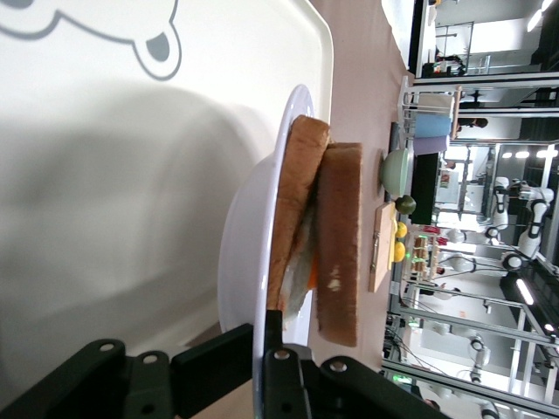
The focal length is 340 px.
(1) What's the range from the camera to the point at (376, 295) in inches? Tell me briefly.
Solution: 42 inches.
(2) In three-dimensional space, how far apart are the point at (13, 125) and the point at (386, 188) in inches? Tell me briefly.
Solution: About 35 inches apart.
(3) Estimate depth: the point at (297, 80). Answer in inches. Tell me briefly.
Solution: Depth: 14 inches.
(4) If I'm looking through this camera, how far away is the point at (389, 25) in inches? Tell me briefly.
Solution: Roughly 32 inches.
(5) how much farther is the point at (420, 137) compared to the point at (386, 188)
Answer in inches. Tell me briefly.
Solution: About 8 inches.
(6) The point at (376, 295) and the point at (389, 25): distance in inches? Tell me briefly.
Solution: Estimated: 30 inches.
